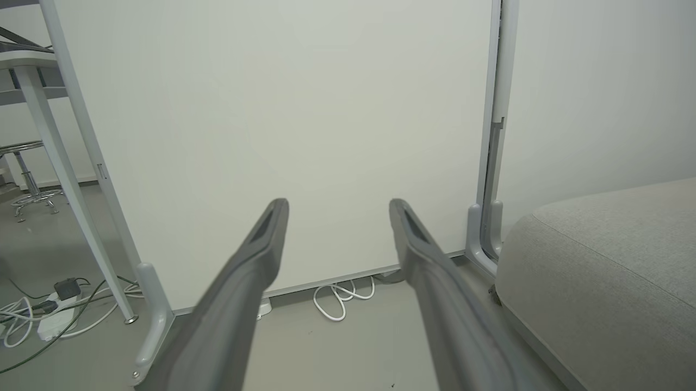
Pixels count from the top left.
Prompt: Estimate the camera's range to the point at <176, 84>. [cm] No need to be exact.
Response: Roughly 56 centimetres.

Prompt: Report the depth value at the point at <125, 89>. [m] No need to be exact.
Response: 0.54 metres, roughly.

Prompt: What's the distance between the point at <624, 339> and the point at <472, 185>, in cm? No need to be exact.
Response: Close to 51 centimetres.

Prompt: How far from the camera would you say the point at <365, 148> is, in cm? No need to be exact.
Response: 70 centimetres from the camera.

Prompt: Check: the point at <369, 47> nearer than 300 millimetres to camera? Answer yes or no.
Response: No.

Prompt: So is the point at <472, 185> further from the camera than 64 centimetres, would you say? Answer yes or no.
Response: Yes.

